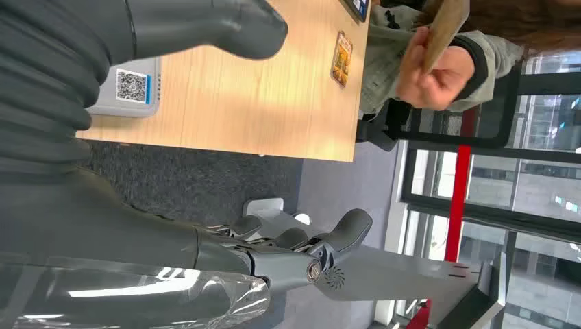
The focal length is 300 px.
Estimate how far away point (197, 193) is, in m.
1.335
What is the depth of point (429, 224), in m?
4.252
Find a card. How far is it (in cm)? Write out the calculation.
Pixel: (344, 47)
Opposite edges: (338, 81), (345, 37)
Size in pixels = √((345 − 338)² + (81 − 37)²) = 45 px
True size ≈ 8.8 cm
Distance = focal length × true size ÷ size in pixels = 300 × 8.8 ÷ 45 = 58.7 cm
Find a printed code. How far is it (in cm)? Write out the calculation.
Pixel: (131, 80)
Opposite edges: (129, 101), (133, 72)
Size in pixels = √((133 − 129)² + (101 − 72)²) = 29 px
True size ≈ 2.3 cm
Distance = focal length × true size ÷ size in pixels = 300 × 2.3 ÷ 29 = 23.8 cm
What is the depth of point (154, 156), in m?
1.135
